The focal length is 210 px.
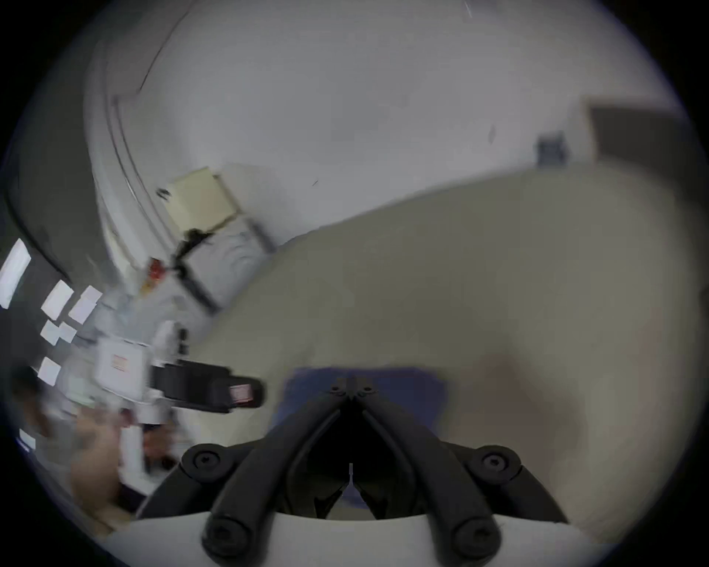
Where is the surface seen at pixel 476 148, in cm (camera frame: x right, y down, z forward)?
(51.4, -56.8, 66.6)

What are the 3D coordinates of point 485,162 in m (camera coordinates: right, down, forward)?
(0.419, -0.391, 0.516)

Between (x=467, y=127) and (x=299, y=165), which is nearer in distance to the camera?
(x=467, y=127)

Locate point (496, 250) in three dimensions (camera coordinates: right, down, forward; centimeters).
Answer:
(22.3, -5.2, 27.8)

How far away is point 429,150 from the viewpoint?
0.751 m

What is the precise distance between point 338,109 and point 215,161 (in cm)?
93.3

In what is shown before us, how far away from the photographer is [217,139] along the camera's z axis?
96.3cm

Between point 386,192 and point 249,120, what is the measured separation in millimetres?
892

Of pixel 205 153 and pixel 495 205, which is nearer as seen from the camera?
pixel 495 205

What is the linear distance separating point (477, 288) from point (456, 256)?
8.9 cm

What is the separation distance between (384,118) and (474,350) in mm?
944

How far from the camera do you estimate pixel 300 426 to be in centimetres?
6.3

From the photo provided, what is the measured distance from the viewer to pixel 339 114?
0.753 meters

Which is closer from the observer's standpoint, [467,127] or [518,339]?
[518,339]

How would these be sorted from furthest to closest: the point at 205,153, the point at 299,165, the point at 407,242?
the point at 205,153
the point at 299,165
the point at 407,242

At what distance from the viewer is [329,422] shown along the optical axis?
2.70 inches

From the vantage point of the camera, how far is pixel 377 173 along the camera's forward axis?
876 mm

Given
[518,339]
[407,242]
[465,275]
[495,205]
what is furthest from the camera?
[407,242]

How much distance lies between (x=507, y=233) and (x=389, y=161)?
722 millimetres

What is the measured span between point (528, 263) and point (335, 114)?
0.975 metres

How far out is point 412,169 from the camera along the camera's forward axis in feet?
2.695

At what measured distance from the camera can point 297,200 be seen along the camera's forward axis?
3.452 ft

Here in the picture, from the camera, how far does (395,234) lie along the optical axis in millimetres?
537
